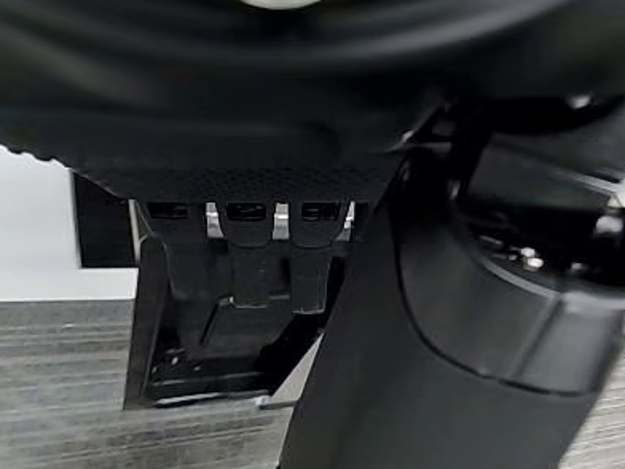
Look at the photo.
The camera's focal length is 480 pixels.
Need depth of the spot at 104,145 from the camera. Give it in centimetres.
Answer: The depth is 6.3 cm.
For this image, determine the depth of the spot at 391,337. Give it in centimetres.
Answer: About 5.9 cm from the camera.
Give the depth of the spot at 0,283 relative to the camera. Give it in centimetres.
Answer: 70.8 cm from the camera.
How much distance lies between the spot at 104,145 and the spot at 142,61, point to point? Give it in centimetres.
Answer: About 1.7 cm, straight-line.
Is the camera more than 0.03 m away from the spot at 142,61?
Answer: yep
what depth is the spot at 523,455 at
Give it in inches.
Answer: It's about 2.4 in away.
